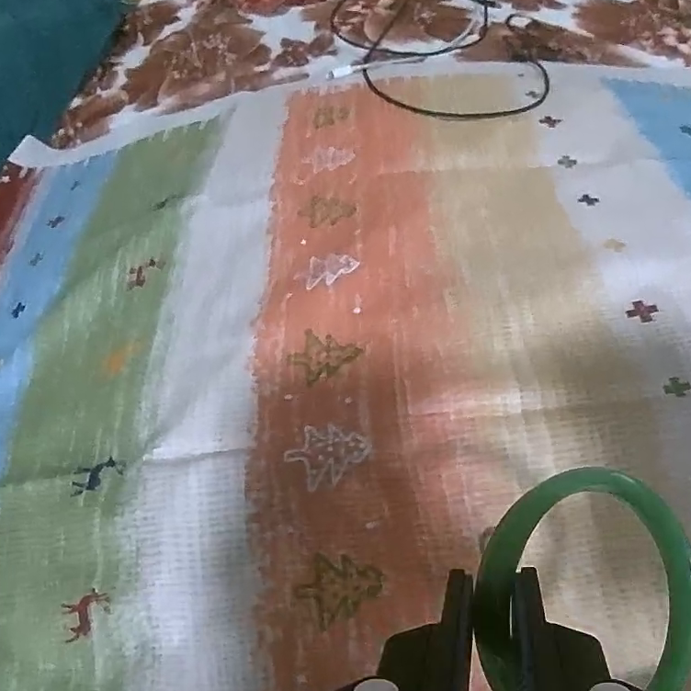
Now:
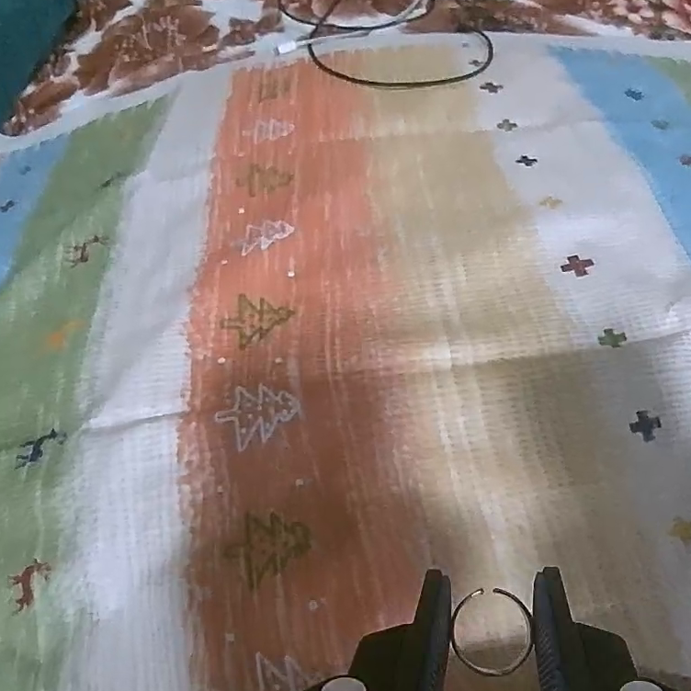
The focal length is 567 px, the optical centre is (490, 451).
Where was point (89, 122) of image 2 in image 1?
[140, 139]
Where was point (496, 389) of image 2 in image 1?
[566, 437]
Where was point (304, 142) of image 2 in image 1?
[365, 173]
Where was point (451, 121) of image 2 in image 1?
[512, 156]
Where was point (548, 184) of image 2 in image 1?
[610, 225]
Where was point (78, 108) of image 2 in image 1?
[128, 124]
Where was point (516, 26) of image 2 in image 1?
[570, 56]
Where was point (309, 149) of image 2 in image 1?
[370, 180]
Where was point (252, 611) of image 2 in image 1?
[323, 652]
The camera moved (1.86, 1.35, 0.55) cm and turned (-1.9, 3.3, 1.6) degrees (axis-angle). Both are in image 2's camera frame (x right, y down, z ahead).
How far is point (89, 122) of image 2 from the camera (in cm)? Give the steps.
Same point in image 1: (140, 139)
Lens distortion: too large to triangulate
Depth by eye ~ 39.5 cm
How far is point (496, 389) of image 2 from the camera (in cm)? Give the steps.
Same point in image 1: (566, 437)
Lens distortion: small
Corrected for the turn = (566, 437) rotated by (1.9, -3.3, -1.6) degrees = (532, 417)
Disparity in x = 532 - 496 = 36 px
Pixels from centre = 532 - 490 = 42 px
Depth = (focal length * move right - pixels from centre * move ahead) / disparity = (567 * 1.86 - 42 * 0.55) / 36 = (1054.62 - 23.1) / 36 = 1031.52 / 36 = 28.7 cm
